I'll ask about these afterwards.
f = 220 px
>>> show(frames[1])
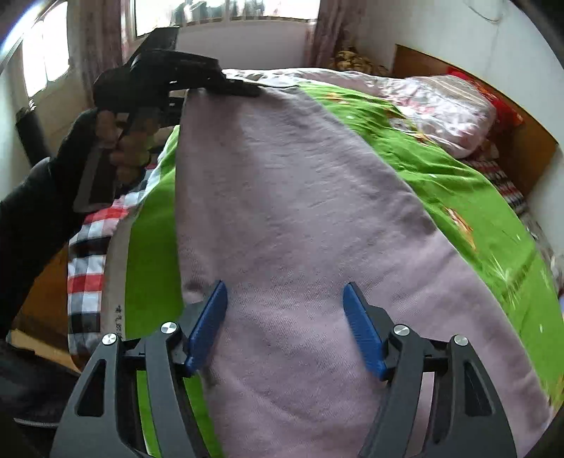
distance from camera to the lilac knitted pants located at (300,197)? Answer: 15.3 centimetres
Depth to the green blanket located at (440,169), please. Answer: 23.4 centimetres
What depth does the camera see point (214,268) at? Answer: 11.8 centimetres
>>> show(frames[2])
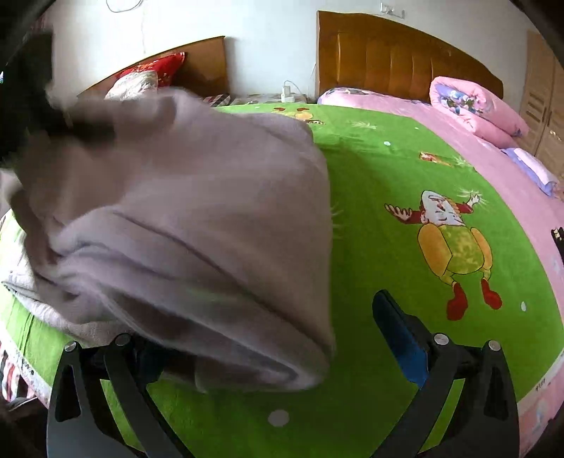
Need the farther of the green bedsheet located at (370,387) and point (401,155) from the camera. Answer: point (401,155)
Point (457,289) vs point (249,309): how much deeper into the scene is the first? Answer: 5.0 centimetres
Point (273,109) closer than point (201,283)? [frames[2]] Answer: no
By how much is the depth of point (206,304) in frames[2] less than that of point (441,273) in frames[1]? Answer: 4.5 centimetres
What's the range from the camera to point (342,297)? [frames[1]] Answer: 11.4 centimetres
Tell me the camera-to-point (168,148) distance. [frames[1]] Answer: 27.0 centimetres
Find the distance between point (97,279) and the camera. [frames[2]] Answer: 6.8 centimetres
